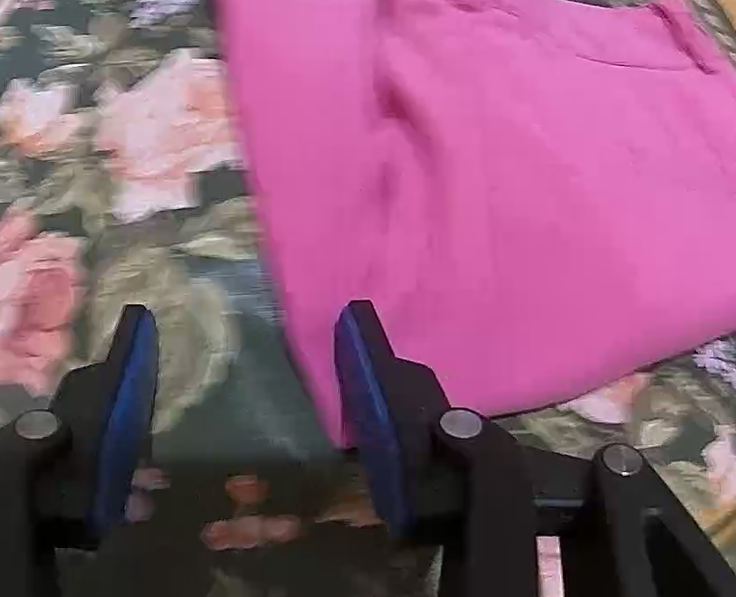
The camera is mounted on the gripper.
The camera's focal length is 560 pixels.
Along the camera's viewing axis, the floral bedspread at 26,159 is 5.9 inches out.
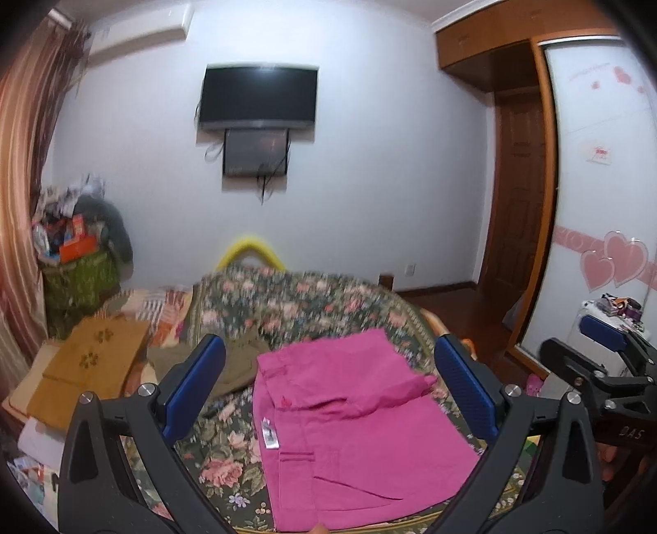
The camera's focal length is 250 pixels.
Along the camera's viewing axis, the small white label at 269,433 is 11.8 inches out.
